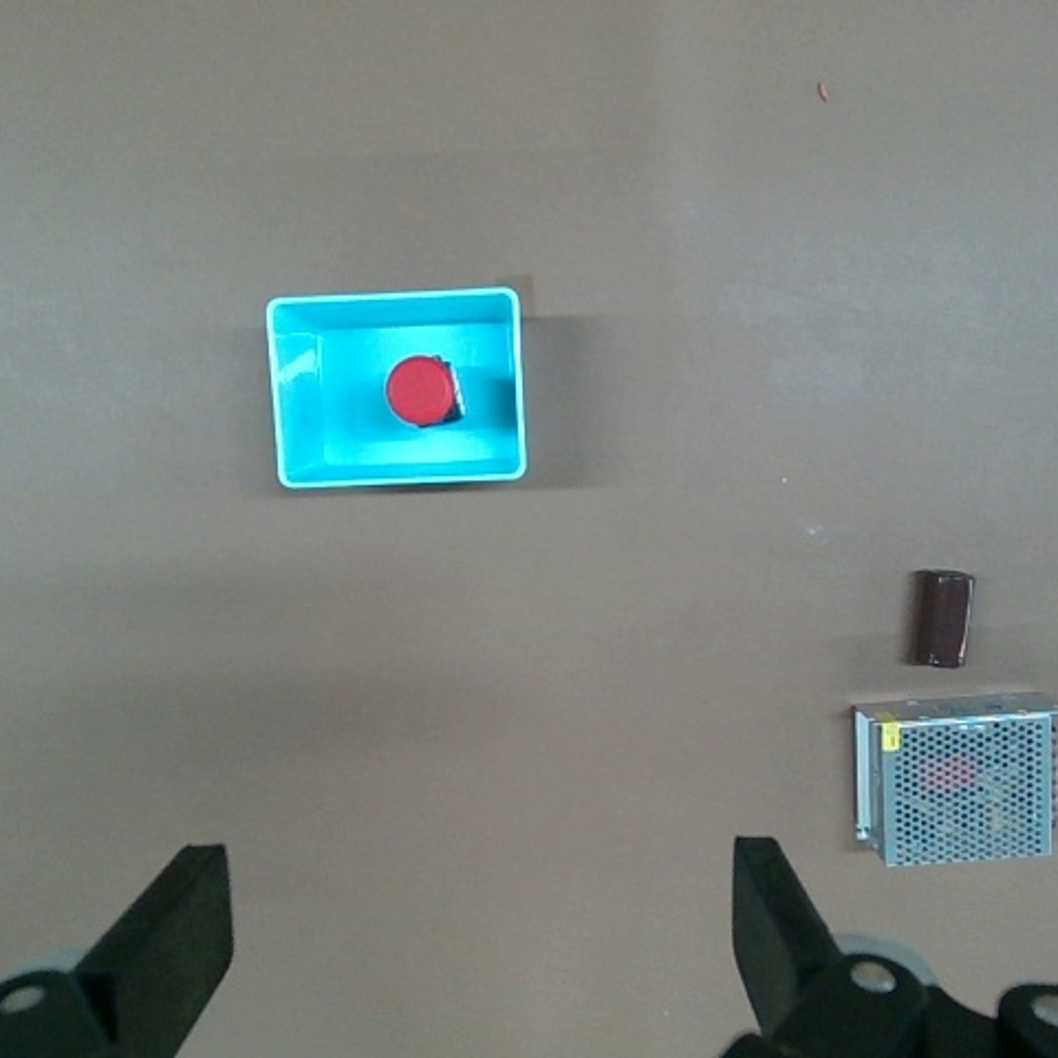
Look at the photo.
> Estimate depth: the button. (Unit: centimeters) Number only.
48.1
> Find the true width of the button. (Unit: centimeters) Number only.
3.8
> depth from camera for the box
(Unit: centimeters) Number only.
55.7
